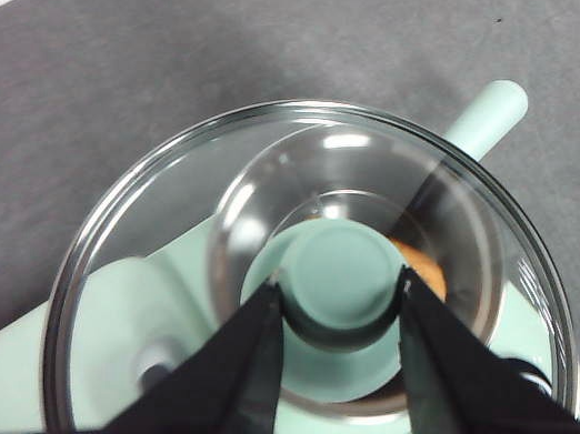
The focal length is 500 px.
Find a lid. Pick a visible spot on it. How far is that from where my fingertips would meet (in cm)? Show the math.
Where the fingertips would meet: at (344, 289), depth ≈ 12.3 cm
Lid: at (229, 205), depth ≈ 17.9 cm
Forward = object depth − fingertip depth = 17.9 − 12.3 = 5.6 cm
Right of the fingertips ≈ -4.0 cm
Down from the fingertips ≈ -1.6 cm
Straight-line distance = √(forward² + right² + down²) = √(5.6² + (-4.0)² + (-1.6)²) = 7.1 cm
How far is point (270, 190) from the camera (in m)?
0.187
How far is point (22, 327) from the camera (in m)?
0.289
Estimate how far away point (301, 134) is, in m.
0.186
